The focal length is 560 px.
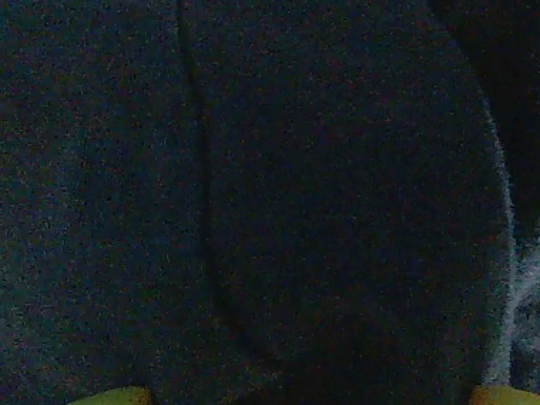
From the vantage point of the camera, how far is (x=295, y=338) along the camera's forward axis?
89 millimetres

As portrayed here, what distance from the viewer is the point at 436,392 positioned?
88mm

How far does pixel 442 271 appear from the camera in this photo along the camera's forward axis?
0.087 meters

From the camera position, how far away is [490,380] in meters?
0.089

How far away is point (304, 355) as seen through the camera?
0.294ft

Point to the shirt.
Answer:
[271, 146]

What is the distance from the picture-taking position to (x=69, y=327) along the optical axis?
0.097 m

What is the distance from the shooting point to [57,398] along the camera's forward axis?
0.332 feet

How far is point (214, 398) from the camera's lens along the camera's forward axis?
9.0 centimetres
